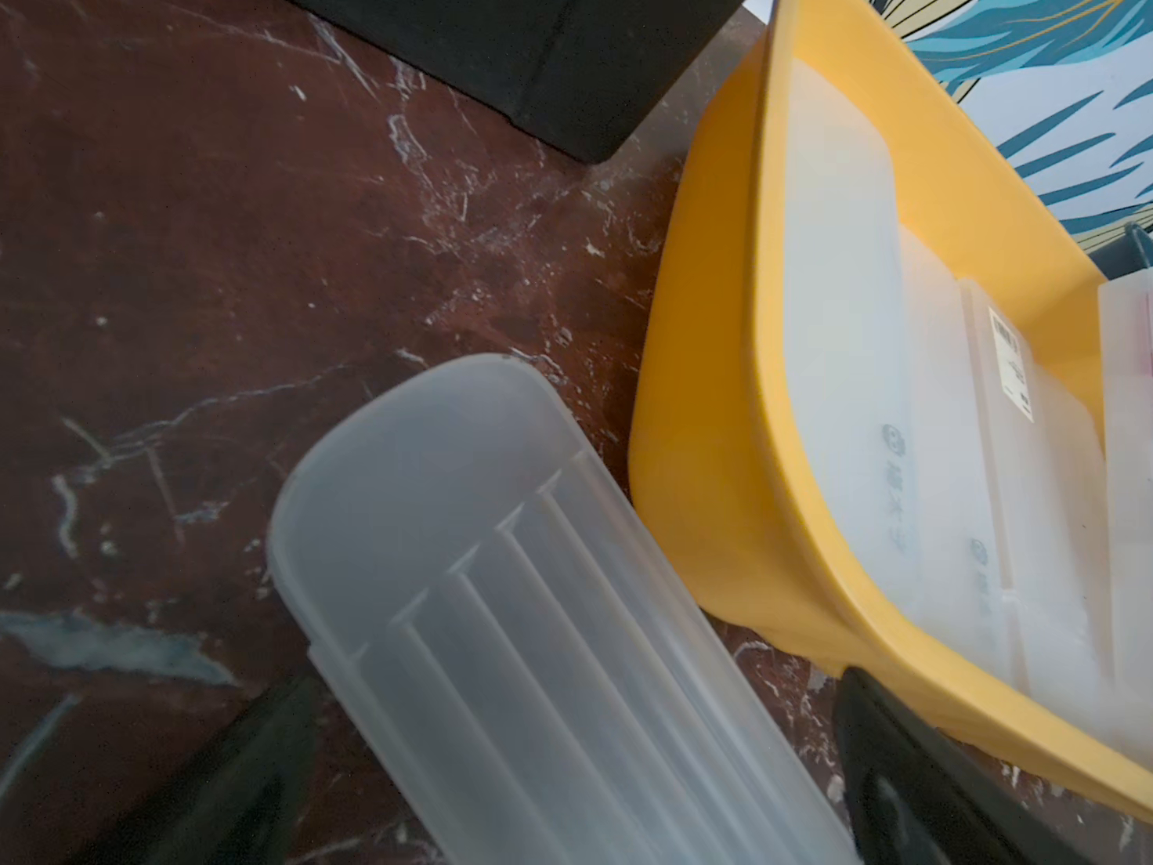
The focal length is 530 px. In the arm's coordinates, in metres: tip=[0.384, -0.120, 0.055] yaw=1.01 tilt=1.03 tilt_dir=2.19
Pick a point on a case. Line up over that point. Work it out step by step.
Case: at (521, 601)
Going straight down, the gripper lands at: (489, 684)
Offset right in the picture ≈ 0.006 m
Offset up in the picture ≈ 0.017 m
Picture right, in the arm's axes = (cos(yaw), sin(yaw)) = (cos(1.01), sin(1.01)) = (0.532, 0.847)
Picture up, in the arm's axes = (-sin(yaw), cos(yaw)) = (-0.847, 0.532)
Move = offset right · picture right + offset up · picture up = 0.006 · (0.532, 0.847) + 0.017 · (-0.847, 0.532) = (-0.011, 0.014) m
Target = tip + move = (0.384, -0.120) + (-0.011, 0.014) = (0.373, -0.106) m
Length of the move = √((-0.011)² + 0.014²) = 0.018 m
Lined up before moving (within 0.02 m)? 0.018 < 0.02, so yes
